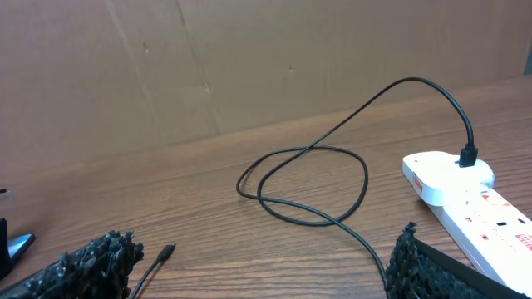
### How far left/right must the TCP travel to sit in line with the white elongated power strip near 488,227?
208 millimetres to the right.

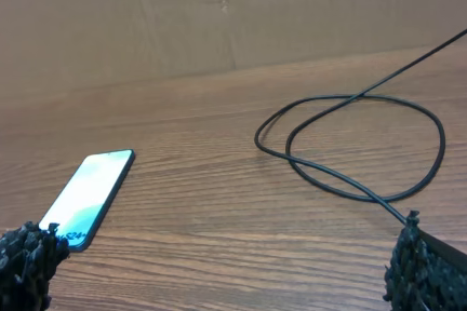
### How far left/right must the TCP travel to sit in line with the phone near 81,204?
167 millimetres to the left.

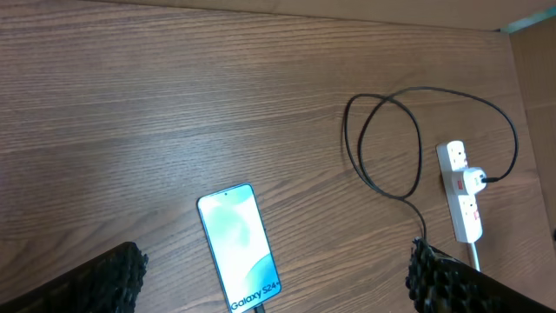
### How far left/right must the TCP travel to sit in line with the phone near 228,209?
64 millimetres to the left.

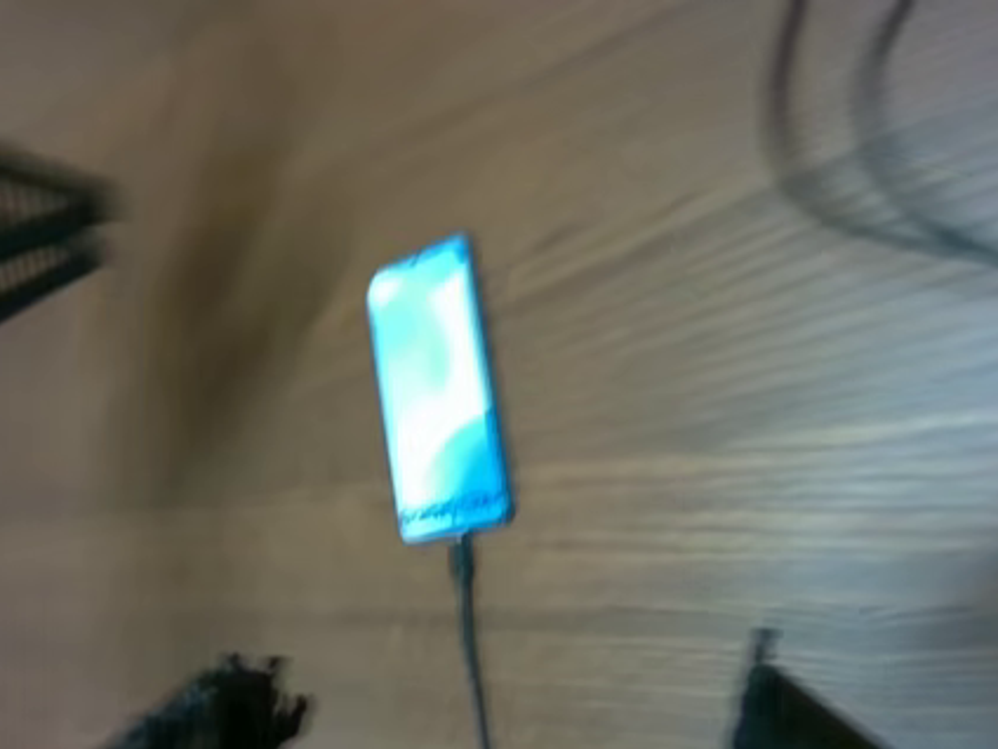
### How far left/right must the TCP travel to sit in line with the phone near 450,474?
36 millimetres to the left.

